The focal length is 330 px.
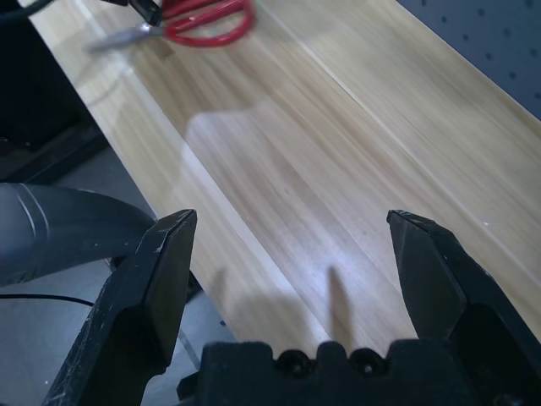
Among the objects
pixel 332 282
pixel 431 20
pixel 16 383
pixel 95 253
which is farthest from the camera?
pixel 16 383

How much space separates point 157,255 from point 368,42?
11.33 inches

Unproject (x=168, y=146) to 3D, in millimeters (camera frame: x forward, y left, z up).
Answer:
(287, 84, 47)

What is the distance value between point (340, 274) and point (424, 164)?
4.27 inches

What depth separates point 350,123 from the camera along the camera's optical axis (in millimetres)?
277

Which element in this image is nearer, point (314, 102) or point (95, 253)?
point (314, 102)

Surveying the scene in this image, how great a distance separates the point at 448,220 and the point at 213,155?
18.8 cm

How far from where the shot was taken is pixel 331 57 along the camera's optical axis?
30.0cm

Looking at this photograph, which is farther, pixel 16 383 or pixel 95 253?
pixel 16 383

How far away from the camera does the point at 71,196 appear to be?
0.380 metres

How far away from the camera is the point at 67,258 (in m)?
0.378

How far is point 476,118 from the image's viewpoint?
0.266 metres

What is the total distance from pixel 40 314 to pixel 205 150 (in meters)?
0.862

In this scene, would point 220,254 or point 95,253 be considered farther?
point 95,253

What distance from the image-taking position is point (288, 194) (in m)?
0.263

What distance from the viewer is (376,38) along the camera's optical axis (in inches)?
11.85

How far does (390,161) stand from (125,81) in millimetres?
249

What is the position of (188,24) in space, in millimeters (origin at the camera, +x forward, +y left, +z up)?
(322, 76, 171)

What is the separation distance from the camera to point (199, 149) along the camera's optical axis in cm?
28.3

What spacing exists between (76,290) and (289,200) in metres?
0.826

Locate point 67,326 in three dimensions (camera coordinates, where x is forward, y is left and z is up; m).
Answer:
(0.850, 0.510, -0.318)

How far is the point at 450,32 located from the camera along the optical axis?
282 mm

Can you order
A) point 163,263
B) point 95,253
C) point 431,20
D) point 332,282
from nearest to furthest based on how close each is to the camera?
point 163,263, point 332,282, point 431,20, point 95,253
